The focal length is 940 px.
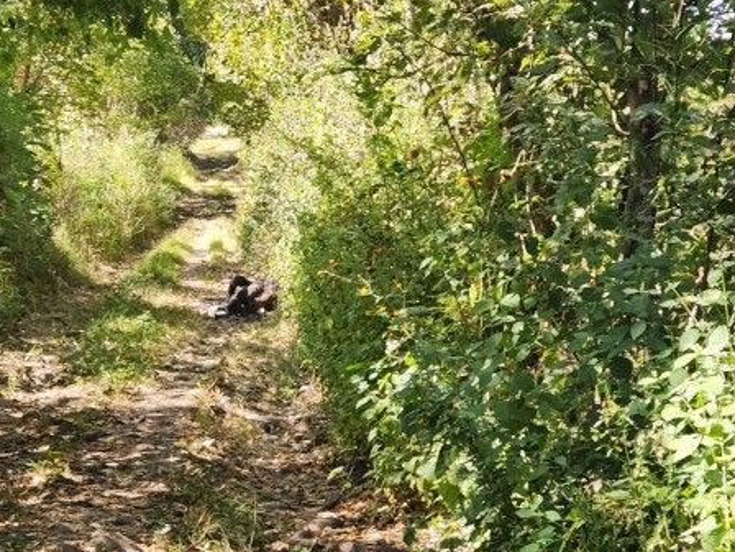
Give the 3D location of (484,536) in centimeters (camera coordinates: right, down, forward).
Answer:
(49, 109, 394)

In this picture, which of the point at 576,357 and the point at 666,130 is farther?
the point at 576,357

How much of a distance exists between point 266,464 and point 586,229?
4.28 m

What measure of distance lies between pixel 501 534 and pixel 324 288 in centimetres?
362

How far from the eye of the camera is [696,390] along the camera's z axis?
2.58 metres

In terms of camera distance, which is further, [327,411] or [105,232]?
[105,232]

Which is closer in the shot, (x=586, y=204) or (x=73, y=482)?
(x=586, y=204)

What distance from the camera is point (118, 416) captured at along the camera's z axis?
752 cm

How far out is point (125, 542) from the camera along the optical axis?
5.12 meters

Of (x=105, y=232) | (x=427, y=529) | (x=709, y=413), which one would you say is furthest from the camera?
(x=105, y=232)

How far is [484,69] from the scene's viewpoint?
453cm

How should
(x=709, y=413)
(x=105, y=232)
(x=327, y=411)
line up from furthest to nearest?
(x=105, y=232) → (x=327, y=411) → (x=709, y=413)

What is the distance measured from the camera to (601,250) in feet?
11.3

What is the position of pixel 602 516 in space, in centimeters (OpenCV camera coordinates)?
(82, 83, 328)

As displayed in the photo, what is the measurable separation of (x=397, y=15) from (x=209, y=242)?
41.5 feet

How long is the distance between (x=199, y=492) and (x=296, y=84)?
6.56 meters

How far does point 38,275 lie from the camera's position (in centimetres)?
1105

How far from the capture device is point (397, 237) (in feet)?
19.9

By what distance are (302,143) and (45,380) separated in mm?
3092

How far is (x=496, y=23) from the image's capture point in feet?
13.2

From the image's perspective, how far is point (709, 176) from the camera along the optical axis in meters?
2.93

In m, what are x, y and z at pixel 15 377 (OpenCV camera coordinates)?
(-3.05, 0.87, 8.12)

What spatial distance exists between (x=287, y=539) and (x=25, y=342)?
14.9 ft
